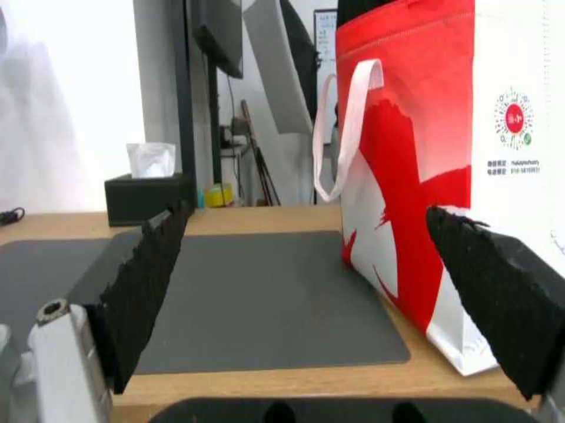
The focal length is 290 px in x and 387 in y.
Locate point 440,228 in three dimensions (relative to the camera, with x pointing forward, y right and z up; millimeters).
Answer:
(111, 61, -4)

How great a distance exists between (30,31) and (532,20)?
110.9 centimetres

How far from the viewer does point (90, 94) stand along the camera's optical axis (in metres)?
0.839

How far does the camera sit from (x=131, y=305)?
0.263ft

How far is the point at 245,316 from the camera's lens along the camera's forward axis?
381mm

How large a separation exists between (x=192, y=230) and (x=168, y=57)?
0.592m

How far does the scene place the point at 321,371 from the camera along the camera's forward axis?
30.1cm

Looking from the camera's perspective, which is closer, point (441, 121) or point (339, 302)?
point (441, 121)

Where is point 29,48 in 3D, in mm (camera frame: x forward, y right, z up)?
(804, -718, 352)

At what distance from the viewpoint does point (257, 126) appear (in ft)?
10.140

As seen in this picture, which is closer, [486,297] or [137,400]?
[486,297]

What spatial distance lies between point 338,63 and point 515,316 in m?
0.322

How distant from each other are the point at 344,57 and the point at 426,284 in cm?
21.4

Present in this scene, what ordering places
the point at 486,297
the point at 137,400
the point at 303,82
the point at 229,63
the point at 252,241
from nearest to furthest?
1. the point at 486,297
2. the point at 137,400
3. the point at 252,241
4. the point at 229,63
5. the point at 303,82

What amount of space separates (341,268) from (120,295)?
45.3cm

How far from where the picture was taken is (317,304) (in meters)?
0.407

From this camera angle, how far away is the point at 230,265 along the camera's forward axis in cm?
51.9

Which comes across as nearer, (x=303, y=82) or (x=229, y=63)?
(x=229, y=63)

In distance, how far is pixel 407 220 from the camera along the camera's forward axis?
30.7cm

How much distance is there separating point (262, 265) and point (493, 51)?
1.280 feet

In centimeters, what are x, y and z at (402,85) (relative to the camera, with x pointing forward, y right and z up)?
(28.9, 12.1, 9.8)

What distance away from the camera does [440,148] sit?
27.4 cm

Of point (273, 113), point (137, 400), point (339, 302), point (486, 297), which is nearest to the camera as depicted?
point (486, 297)
